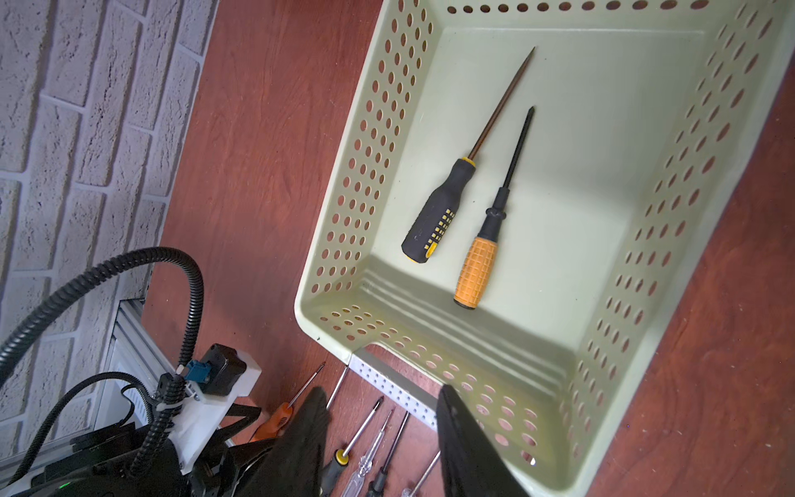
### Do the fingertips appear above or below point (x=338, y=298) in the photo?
Below.

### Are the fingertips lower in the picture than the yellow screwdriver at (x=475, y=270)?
Yes.

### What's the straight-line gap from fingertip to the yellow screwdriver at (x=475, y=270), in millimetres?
152mm.

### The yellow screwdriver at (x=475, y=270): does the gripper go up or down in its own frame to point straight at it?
Down.

